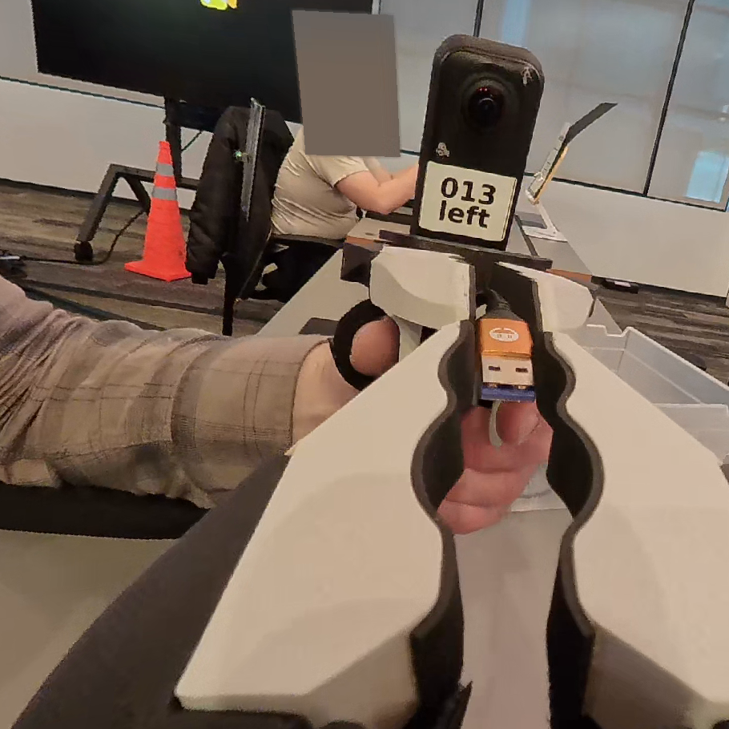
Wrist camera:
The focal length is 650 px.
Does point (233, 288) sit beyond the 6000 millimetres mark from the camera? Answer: no
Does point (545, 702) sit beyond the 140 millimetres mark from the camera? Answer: yes
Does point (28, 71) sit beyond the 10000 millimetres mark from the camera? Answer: no
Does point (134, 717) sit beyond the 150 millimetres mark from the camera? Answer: no
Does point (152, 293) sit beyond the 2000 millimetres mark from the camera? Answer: yes
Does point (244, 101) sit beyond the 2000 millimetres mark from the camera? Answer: yes
